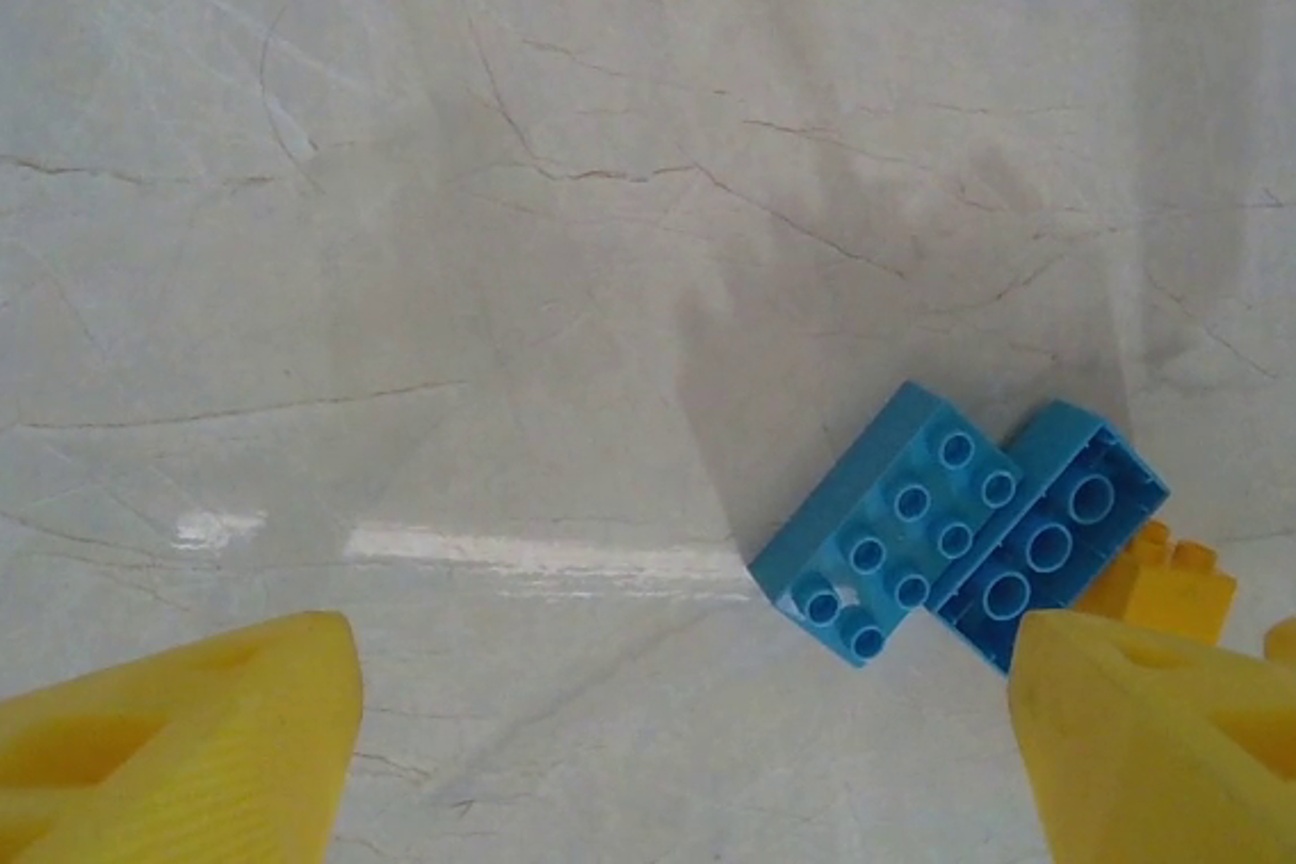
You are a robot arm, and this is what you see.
Estimate the actual length of the blue brick at 906,500. Report lengths in meters. Answer: 0.060 m
Determine whether the blue brick at 906,500 is narrower than 0.07 m. Write 1 for yes and 0 for no. Answer: 1
Estimate depth: the blue brick at 906,500. Report lengths in meters. Answer: 0.211 m
